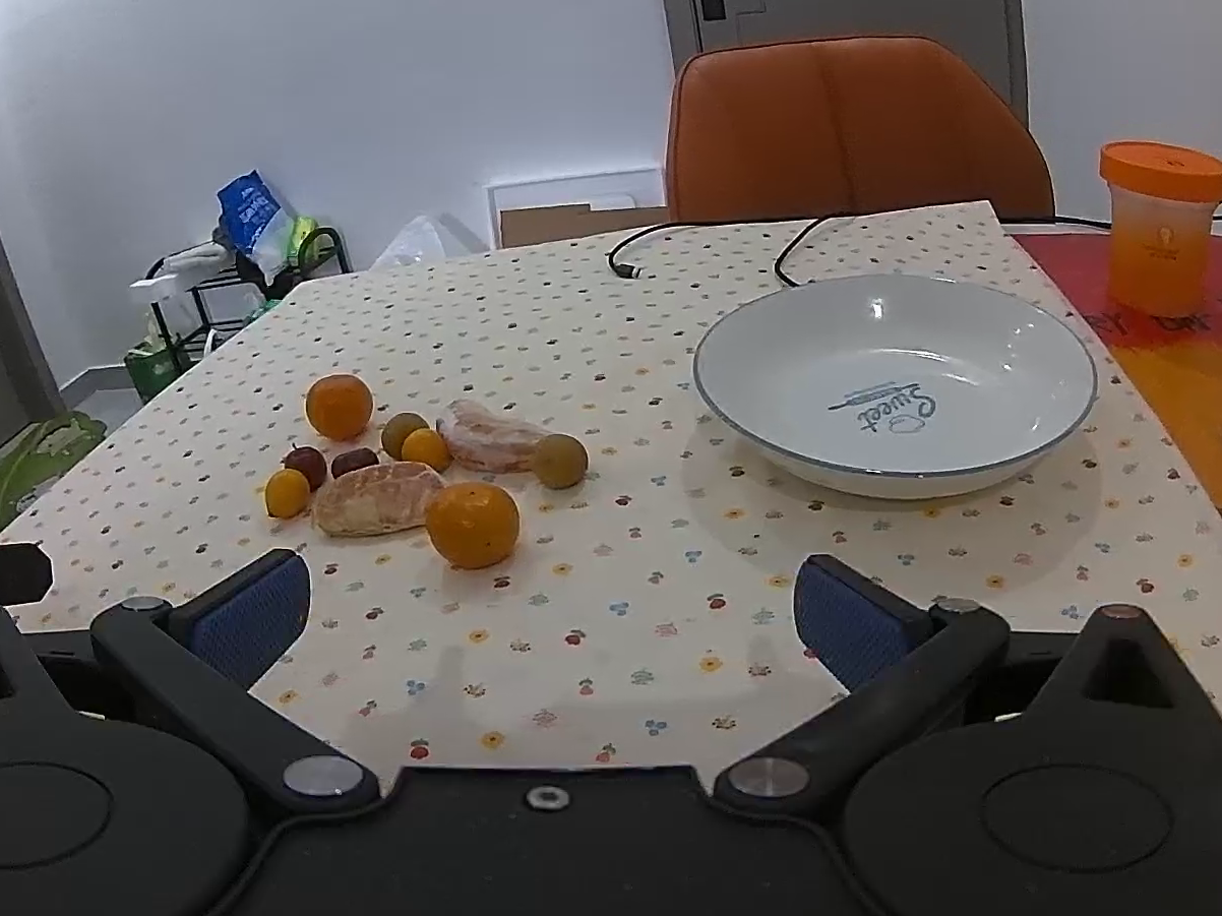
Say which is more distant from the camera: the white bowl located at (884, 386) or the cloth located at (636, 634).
The white bowl.
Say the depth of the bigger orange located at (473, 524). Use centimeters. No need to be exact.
Approx. 31 centimeters.
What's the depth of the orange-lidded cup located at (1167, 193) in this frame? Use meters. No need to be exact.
Approx. 0.36 meters.
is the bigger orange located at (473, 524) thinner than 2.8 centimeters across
No.
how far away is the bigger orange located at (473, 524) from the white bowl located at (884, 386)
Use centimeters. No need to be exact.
Approx. 23 centimeters.
